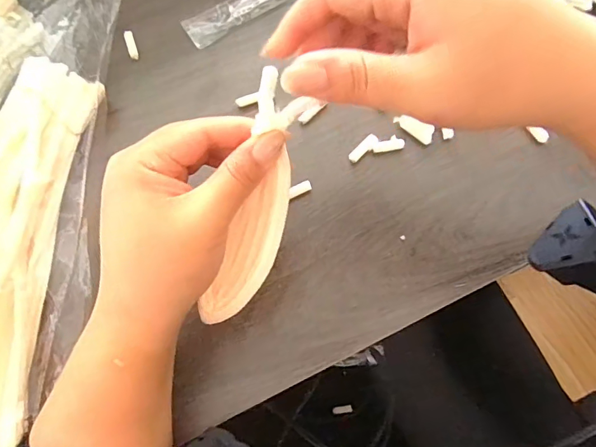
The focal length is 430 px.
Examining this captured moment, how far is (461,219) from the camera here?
1.014 feet

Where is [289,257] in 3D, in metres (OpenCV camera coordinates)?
(-0.006, 0.024, 0.301)

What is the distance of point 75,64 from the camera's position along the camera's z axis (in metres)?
0.322

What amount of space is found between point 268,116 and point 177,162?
0.168 ft

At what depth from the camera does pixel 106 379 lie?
203 mm

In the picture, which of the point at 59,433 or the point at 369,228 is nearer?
the point at 59,433

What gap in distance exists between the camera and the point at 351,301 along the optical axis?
29.5 cm

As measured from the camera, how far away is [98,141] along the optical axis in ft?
1.047

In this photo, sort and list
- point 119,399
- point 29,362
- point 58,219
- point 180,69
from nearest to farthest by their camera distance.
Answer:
point 119,399 < point 29,362 < point 58,219 < point 180,69

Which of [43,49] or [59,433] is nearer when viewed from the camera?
[59,433]

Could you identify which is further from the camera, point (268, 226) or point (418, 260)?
point (418, 260)

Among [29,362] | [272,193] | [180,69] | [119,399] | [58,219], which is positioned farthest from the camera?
[180,69]

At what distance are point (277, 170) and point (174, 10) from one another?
0.248 meters

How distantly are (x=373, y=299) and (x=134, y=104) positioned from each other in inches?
9.59

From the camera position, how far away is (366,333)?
0.949 ft

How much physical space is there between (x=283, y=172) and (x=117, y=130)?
0.172m

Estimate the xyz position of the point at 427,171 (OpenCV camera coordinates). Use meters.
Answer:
(0.096, -0.039, 0.323)

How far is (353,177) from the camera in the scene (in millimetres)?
322

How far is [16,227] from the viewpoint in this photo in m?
0.285

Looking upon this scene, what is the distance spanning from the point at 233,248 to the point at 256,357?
0.078 metres

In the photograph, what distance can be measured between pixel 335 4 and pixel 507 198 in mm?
199

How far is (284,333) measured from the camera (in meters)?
0.284

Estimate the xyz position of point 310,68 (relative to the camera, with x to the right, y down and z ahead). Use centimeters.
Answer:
(0.5, -6.4, 17.4)
